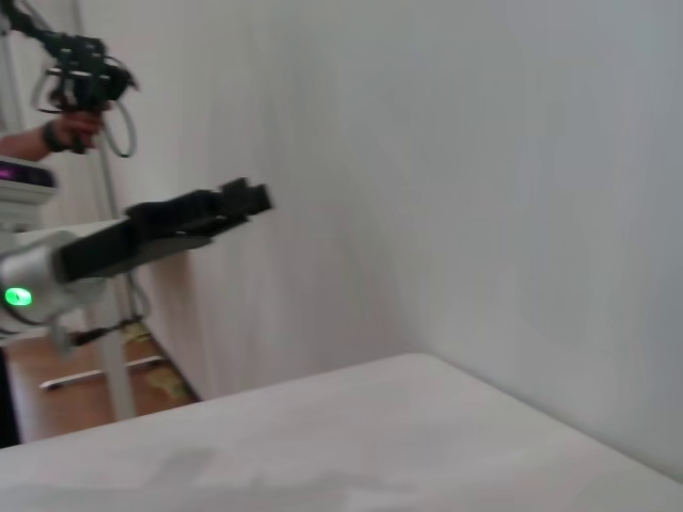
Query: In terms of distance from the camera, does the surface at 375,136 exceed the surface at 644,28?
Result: yes
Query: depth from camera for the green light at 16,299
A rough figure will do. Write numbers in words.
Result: forty-seven centimetres
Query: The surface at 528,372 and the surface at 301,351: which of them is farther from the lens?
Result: the surface at 301,351
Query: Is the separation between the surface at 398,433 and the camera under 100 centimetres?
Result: yes
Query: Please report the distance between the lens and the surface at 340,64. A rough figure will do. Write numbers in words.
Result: eighty-nine centimetres
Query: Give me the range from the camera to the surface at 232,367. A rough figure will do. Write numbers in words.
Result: one hundred sixty centimetres
